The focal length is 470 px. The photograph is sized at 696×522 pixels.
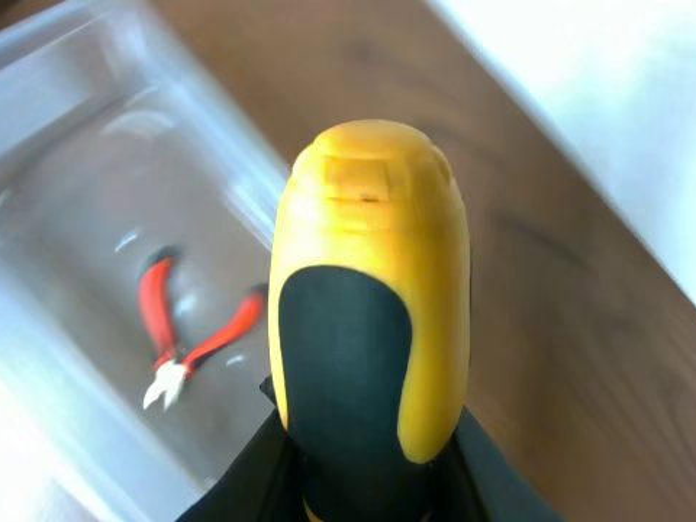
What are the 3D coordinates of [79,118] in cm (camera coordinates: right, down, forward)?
(-19.3, -10.3, 34.2)

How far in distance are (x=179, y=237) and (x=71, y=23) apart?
5.98 inches

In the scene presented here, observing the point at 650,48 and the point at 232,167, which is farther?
the point at 232,167

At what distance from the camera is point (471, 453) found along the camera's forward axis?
0.226ft

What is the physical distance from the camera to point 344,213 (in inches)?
2.58

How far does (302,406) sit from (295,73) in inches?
15.11

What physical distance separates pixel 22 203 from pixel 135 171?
0.08 meters

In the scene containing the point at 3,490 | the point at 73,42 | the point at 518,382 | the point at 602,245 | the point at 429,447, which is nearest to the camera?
the point at 429,447

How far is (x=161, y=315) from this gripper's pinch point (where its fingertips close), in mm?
295

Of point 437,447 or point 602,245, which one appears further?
point 602,245

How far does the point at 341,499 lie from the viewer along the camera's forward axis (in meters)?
0.07

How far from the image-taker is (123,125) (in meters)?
0.37

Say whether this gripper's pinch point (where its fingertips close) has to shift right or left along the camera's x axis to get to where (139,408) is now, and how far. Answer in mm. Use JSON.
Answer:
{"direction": "left", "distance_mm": 151}

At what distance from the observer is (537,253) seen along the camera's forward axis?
426 millimetres

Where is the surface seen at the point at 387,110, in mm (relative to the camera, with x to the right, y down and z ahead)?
(36, -134, 420)

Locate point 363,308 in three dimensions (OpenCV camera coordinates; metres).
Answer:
(0.002, 0.007, 0.067)

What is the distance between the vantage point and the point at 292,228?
70 mm

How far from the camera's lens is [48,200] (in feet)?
1.15

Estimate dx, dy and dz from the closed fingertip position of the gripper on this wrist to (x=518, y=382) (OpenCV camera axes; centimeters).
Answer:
(14.5, 7.0, 30.8)

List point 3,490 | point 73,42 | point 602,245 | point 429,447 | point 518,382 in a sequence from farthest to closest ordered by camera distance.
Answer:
point 602,245, point 518,382, point 3,490, point 73,42, point 429,447

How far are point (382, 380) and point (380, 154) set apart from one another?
33mm

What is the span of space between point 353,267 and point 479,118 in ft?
1.36

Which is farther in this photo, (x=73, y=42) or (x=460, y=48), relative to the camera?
(x=460, y=48)

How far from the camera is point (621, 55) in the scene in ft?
1.02

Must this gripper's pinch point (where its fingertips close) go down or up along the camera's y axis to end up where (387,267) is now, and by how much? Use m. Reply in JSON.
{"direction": "up", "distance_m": 0.034}

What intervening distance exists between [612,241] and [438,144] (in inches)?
7.67

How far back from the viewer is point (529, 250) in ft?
1.40
